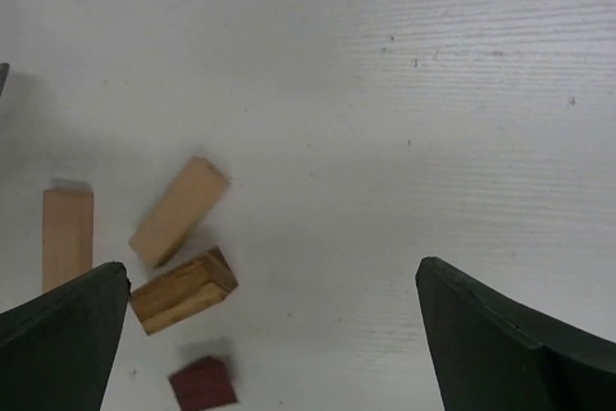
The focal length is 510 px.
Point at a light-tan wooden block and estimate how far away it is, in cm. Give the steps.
Position in the image: (65, 208)
Endpoints: (42, 240), (92, 240)
Span in the image = 92 - 42 = 50 px
True span ~ 3.4 cm
Distance = focal length * true span / span in the image = 510 * 3.4 / 50 = 34.7 cm
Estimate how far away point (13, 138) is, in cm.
34.6
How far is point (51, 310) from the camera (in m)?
0.104
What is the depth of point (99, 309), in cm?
12.7
